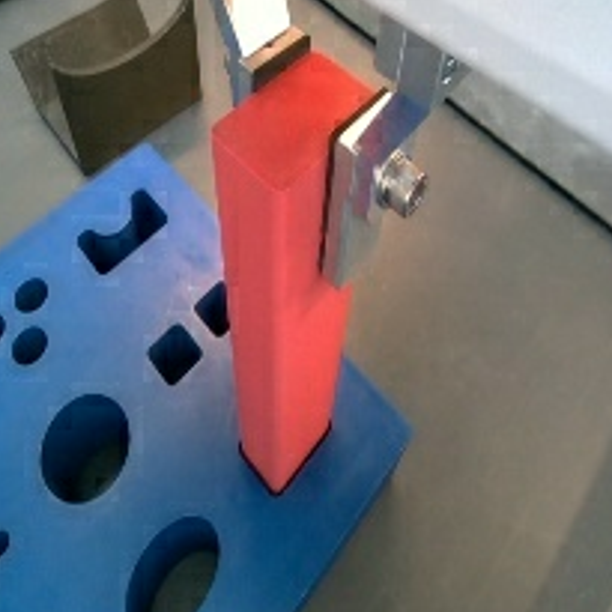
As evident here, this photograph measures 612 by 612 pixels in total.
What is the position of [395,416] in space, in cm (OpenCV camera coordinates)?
(4.7, 4.4, 24.9)

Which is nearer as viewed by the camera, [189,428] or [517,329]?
[189,428]

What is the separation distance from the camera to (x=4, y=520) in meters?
0.205

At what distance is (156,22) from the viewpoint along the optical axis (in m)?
0.474

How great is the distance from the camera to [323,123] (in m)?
0.120

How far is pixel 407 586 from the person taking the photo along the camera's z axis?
0.849 feet

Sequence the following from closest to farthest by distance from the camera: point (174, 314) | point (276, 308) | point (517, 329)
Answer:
point (276, 308) → point (174, 314) → point (517, 329)

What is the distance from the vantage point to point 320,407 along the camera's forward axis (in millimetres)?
204

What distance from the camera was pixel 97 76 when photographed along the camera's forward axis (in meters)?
0.334

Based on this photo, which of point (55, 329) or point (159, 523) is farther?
point (55, 329)

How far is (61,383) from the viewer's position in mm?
238

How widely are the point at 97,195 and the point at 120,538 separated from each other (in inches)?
6.67

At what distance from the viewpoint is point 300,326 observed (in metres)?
0.151

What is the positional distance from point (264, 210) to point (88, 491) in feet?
0.666

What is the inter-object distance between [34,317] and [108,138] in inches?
6.16

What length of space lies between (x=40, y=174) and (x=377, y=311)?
283mm

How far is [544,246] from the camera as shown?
37.8cm

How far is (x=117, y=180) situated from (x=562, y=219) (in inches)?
13.60

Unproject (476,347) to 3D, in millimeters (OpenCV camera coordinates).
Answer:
(118, 22, 332)

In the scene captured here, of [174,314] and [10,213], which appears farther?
[10,213]

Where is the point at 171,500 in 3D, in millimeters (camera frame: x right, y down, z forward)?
(-64, 69, 218)

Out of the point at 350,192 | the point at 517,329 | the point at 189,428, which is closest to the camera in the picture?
the point at 350,192

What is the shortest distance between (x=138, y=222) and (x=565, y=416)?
299 millimetres
